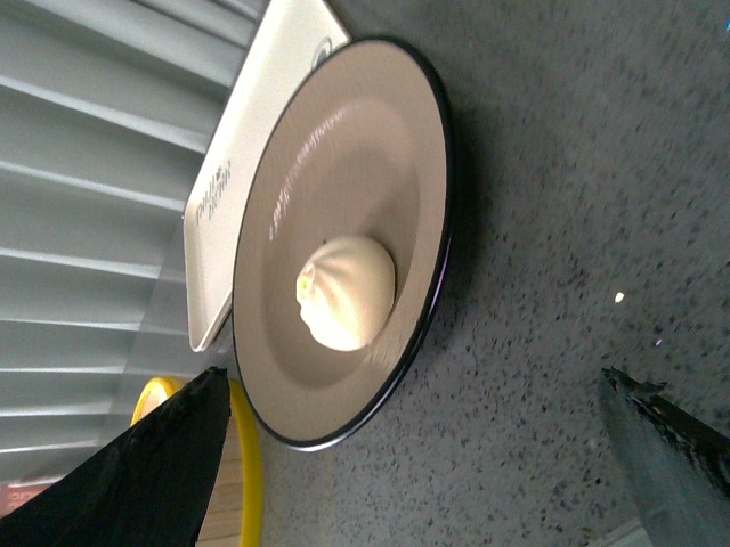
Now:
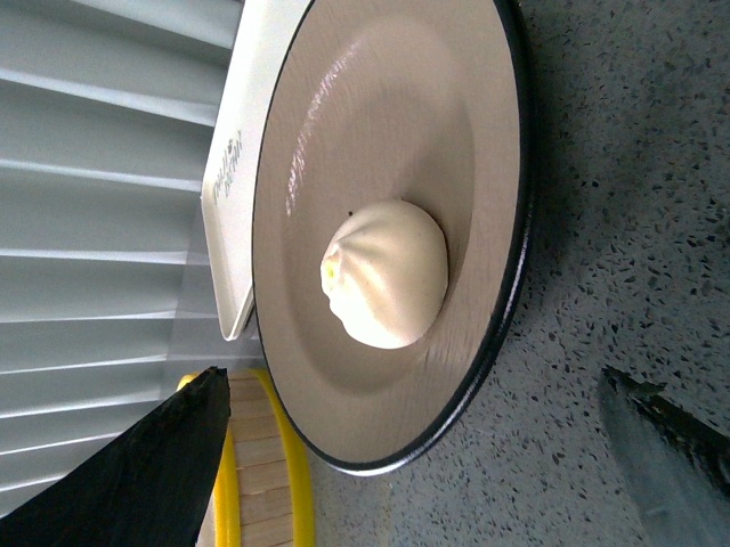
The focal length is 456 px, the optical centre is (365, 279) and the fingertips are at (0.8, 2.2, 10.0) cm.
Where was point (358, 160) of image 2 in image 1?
[334, 200]
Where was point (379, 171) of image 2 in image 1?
[350, 211]
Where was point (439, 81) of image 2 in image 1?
[401, 150]
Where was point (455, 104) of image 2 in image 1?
[410, 168]
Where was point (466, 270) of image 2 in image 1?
[405, 290]
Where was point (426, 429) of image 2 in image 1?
[365, 405]
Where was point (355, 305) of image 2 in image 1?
[321, 314]
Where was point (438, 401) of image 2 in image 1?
[377, 385]
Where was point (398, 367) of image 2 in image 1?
[350, 365]
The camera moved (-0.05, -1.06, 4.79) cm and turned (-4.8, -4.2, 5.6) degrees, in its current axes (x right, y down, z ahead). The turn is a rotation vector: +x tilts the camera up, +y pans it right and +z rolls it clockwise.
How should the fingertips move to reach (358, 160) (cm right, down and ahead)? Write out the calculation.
In image 1: (334, 200)
Lens distortion: small
With the camera's turn undone = (334, 200) rotated by (4.8, 4.2, -5.6) degrees = (358, 162)
Disparity in y = 162 - 160 = 2 px, too small to triangulate
Depth ~ 23.8 cm
Right of the camera = (x - centre x) * depth / focal length = (358 - 365) * 23.8 / 456 = -0.4 cm
Down from the camera = (y - centre y) * depth / focal length = (160 - 279) * 23.8 / 456 = -6.2 cm
From the fingertips = (right, down, depth) - fingertips = (-0.4, -6.2, 23.8) - (0.8, 2.2, 10.0) = (-1.2, -8.4, 13.8) cm
Between the fingers? no
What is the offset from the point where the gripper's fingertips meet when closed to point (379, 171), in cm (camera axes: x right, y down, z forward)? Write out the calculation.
In image 1: (350, 211)
Lens distortion: small
With the camera's turn undone = (350, 211) rotated by (4.8, 4.2, -5.6) degrees = (375, 172)
Disparity in x = 375 - 379 = -4 px, too small to triangulate
Depth ~ 22.2 cm
Right of the camera = (x - centre x) * depth / focal length = (379 - 365) * 22.2 / 456 = 0.7 cm
Down from the camera = (y - centre y) * depth / focal length = (171 - 279) * 22.2 / 456 = -5.3 cm
From the fingertips = (right, down, depth) - fingertips = (0.7, -5.3, 22.2) - (0.8, 2.2, 10.0) = (-0.1, -7.5, 12.2) cm
Between the fingers? no
